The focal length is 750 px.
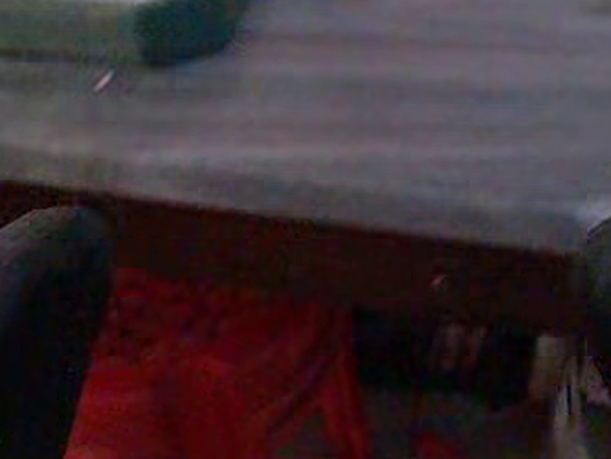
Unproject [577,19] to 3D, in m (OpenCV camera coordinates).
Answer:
(0.087, -0.067, 0.237)

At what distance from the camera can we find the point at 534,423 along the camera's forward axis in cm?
92.6

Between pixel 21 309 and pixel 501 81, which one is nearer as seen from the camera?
pixel 21 309

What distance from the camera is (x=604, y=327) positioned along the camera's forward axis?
93mm

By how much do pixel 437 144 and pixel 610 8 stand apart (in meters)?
0.094

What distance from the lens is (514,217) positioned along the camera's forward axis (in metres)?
0.176

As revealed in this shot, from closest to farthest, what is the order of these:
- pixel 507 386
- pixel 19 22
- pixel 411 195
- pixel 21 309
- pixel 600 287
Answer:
pixel 21 309 < pixel 600 287 < pixel 411 195 < pixel 19 22 < pixel 507 386

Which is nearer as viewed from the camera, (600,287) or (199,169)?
(600,287)

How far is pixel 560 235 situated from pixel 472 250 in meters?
0.020

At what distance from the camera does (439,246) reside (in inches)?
7.11

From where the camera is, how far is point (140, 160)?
0.194m

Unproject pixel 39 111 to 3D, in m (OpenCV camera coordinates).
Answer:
(-0.074, -0.033, 0.206)

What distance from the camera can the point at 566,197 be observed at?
17.7 cm

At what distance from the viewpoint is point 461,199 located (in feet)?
0.589

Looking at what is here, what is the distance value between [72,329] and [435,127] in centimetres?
13.5

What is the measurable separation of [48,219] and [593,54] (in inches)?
7.14

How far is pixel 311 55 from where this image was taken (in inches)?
8.90

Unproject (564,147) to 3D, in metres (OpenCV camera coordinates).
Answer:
(0.066, -0.021, 0.190)

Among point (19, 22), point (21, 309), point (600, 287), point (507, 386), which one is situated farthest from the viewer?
point (507, 386)

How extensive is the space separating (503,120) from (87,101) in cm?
11.5

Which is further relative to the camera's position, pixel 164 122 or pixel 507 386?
pixel 507 386

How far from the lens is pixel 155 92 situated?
211 mm

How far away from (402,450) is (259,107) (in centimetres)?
77.8
